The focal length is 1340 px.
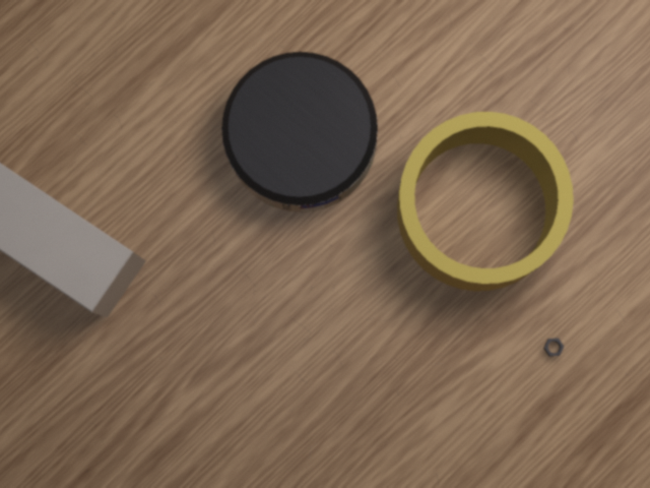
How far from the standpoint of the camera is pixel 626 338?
74.4cm

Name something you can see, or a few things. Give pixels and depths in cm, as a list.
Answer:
- can (300, 131): 72.6 cm
- block (34, 229): 71.2 cm

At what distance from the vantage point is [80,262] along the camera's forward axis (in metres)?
0.710

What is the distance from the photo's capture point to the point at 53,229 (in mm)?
712

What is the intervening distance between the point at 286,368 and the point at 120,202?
0.435ft

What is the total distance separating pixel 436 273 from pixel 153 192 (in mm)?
166

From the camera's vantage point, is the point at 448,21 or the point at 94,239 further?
the point at 448,21

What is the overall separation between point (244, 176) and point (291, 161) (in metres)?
0.027

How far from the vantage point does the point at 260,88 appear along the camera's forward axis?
73.0 centimetres

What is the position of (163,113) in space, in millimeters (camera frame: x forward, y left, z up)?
(765, 92, 74)

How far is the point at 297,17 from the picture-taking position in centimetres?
77.0

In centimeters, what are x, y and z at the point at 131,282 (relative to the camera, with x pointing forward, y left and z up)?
(75.3, 10.8, -2.1)

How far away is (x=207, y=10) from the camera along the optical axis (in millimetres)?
772

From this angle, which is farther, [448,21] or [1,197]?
[448,21]

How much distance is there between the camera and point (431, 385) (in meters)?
0.744

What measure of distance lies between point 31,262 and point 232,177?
0.403 ft

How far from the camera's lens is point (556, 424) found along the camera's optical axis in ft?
2.426
